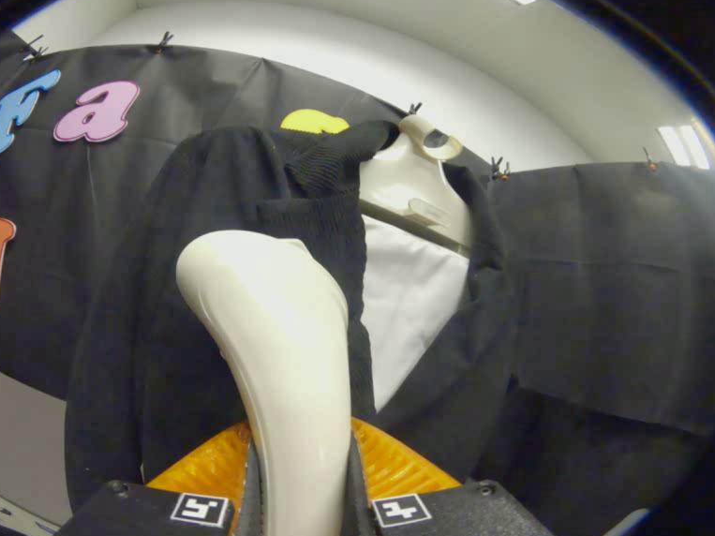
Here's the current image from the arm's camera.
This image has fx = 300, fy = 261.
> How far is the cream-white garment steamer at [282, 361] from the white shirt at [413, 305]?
My estimate is 14.3 centimeters.
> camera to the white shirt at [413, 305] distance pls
Close to 22.4 centimeters.
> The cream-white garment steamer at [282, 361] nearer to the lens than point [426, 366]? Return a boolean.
True
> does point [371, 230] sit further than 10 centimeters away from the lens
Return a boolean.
True
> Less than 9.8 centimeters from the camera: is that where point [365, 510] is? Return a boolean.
True
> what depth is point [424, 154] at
Maybe 27.8 centimeters.
